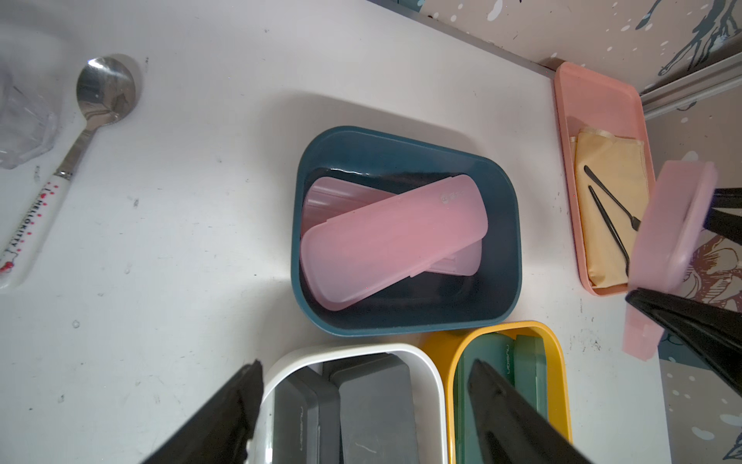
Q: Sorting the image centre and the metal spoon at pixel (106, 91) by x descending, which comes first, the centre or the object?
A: The centre.
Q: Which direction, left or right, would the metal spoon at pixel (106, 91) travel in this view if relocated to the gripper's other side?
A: Right.
